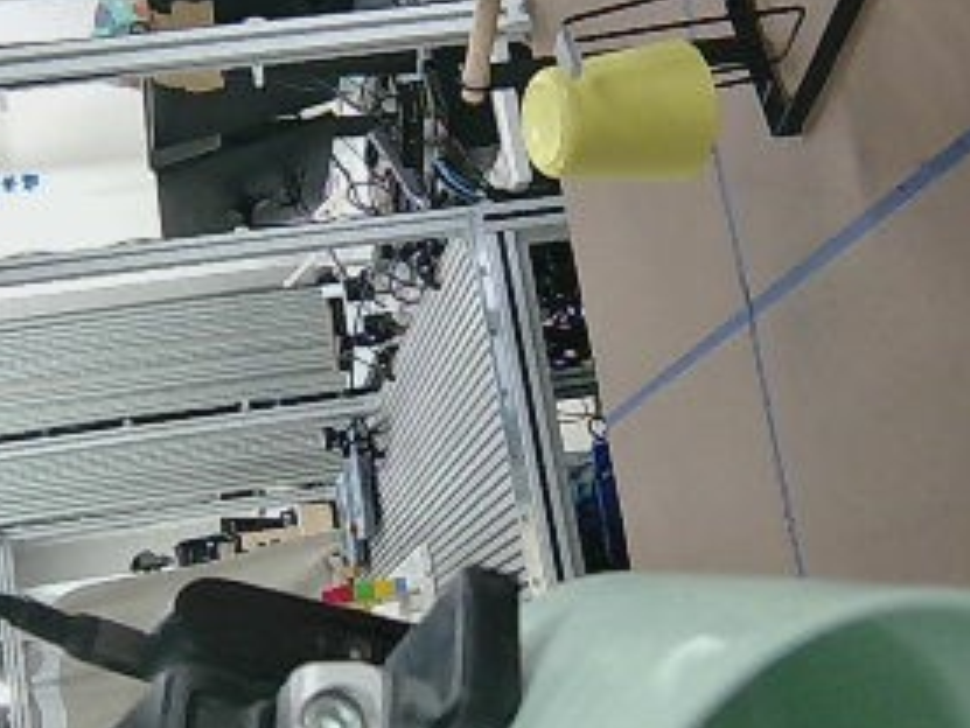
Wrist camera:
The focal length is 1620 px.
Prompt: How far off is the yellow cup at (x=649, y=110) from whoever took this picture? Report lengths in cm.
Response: 84.6 cm from the camera.

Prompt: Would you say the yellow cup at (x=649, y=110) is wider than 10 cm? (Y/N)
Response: N.

